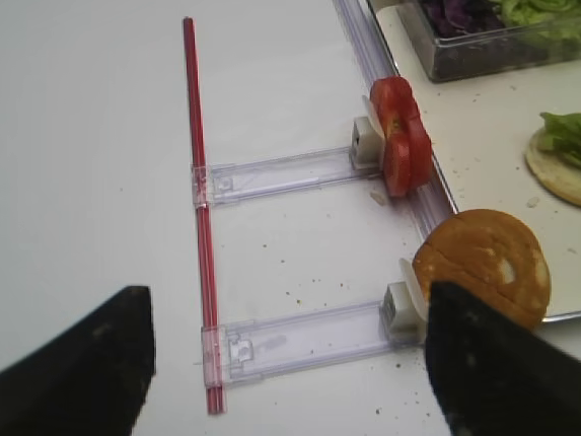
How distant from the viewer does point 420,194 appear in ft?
1.272

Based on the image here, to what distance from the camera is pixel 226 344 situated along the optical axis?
33.7cm

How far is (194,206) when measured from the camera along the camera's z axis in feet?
1.308

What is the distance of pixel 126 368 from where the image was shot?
0.103 metres

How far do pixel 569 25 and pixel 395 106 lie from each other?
0.622 ft

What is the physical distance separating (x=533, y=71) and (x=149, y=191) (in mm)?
355

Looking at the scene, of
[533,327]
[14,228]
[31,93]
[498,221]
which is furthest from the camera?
[31,93]

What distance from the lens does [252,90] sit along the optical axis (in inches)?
18.27

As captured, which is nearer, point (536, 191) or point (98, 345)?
point (98, 345)

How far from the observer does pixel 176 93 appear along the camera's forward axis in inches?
18.44

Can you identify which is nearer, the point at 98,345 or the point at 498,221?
the point at 98,345

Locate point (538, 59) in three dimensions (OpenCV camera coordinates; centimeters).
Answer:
(22.3, -14.3, 44.7)

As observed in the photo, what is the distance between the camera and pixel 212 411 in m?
0.316

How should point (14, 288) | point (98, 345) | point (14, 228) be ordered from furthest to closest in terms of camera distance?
point (14, 228), point (14, 288), point (98, 345)

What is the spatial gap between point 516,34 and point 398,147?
17.3 cm

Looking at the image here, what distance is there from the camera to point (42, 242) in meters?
0.390

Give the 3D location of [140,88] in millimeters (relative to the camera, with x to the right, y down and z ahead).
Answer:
(-144, -124, 475)

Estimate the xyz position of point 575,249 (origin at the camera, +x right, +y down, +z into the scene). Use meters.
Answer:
(0.200, 0.022, 0.354)

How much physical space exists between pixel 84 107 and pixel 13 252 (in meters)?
0.154

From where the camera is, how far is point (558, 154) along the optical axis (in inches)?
15.02

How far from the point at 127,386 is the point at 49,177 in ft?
1.213

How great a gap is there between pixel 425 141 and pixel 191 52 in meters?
0.275
